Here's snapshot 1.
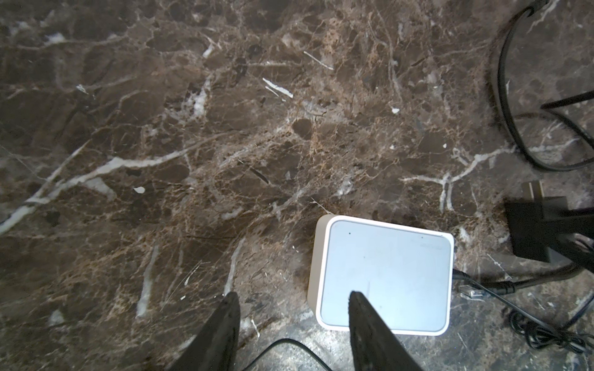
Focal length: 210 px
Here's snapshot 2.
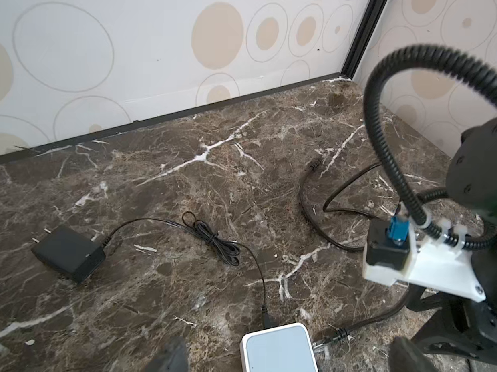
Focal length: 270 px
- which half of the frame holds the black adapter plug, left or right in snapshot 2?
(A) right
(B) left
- (B) left
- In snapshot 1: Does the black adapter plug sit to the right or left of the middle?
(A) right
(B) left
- (A) right
